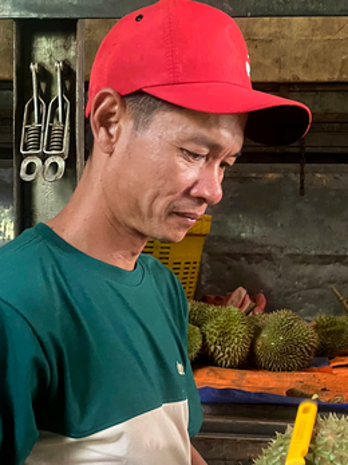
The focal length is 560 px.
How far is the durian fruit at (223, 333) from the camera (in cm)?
309.8
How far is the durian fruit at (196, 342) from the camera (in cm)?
299.4
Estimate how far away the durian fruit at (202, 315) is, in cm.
324.2
